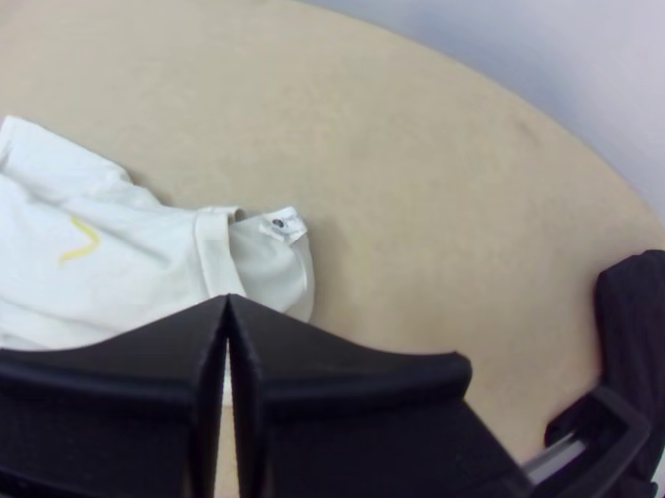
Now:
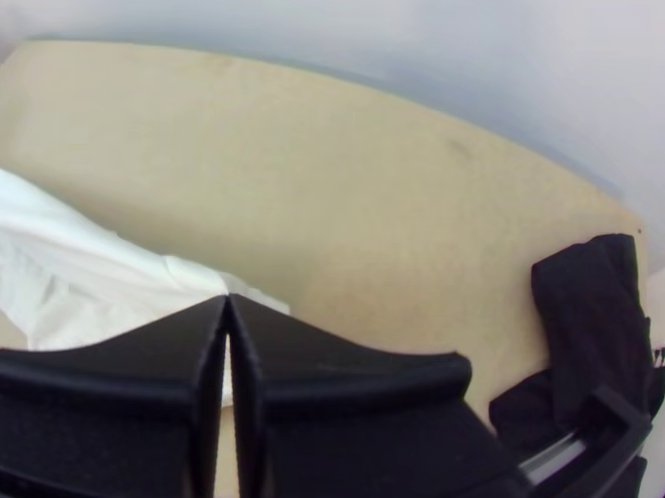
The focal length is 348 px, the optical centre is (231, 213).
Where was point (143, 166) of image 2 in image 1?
[153, 107]
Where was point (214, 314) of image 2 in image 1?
on the gripper
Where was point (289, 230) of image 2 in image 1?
[344, 201]
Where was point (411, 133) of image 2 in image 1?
[479, 106]
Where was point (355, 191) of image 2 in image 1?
[423, 162]
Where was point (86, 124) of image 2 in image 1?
[84, 57]
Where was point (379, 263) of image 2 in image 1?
[452, 254]
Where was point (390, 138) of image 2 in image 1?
[457, 107]
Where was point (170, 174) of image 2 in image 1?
[187, 118]
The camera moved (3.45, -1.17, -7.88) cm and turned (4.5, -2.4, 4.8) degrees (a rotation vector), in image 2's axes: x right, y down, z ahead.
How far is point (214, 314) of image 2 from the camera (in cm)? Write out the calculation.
Same point in image 1: it moves with the camera, so can't triangulate
Estimated depth ≈ 8.3 cm
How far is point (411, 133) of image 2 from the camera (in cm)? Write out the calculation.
Same point in image 1: (479, 106)
Lens distortion: too large to triangulate
Estimated depth ≈ 31.0 cm
